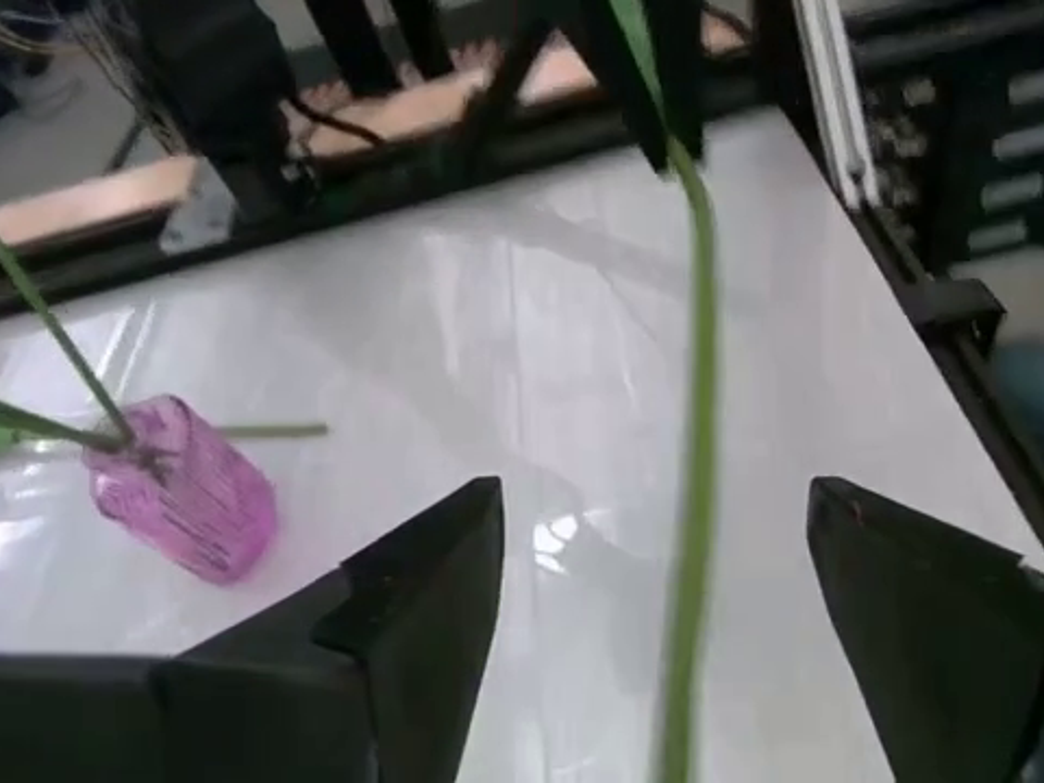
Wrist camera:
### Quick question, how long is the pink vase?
Around 7.8 cm.

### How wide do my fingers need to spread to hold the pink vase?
Around 5.5 cm.

